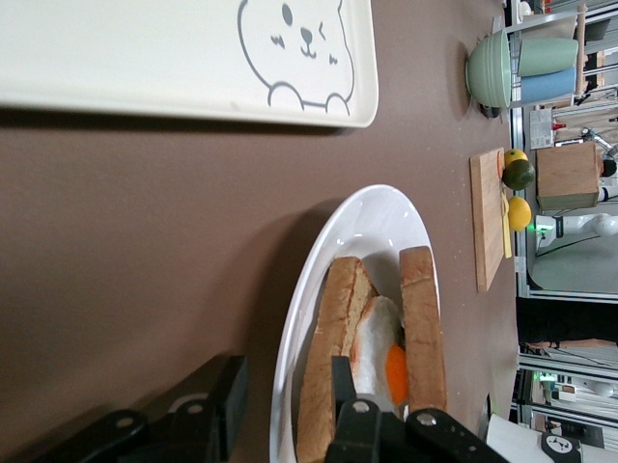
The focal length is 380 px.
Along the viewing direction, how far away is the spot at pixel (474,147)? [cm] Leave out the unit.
65.9

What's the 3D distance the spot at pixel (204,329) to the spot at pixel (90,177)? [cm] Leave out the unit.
7.2

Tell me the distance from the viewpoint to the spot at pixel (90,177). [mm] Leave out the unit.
117

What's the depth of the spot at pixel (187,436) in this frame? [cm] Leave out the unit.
9.9

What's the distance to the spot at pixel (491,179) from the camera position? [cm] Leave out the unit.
72.5

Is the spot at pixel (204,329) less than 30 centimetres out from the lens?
Yes.

